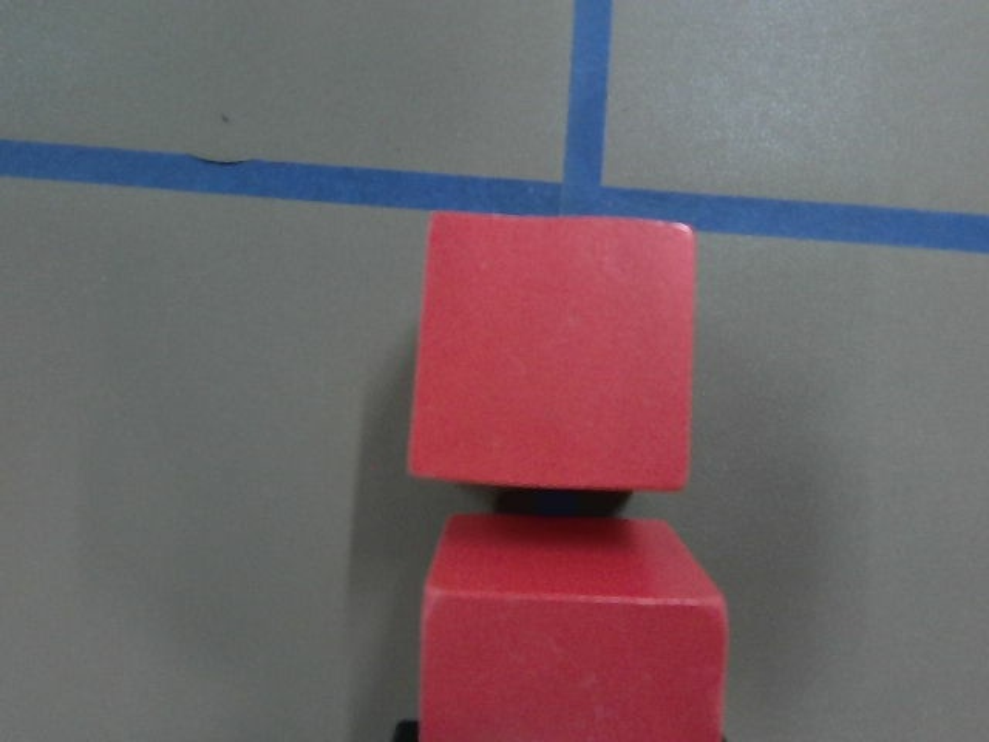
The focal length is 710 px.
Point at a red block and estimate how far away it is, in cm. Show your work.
Position in the image: (572, 629)
Endpoints: (422, 629), (725, 629)
Apparent size = 725 - 422 = 303 px
True size ≈ 4.8 cm
Distance = focal length × true size / apparent size = 710 × 4.8 / 303 = 11.2 cm
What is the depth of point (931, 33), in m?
0.19
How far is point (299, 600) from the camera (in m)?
0.18
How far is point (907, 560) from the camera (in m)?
0.17
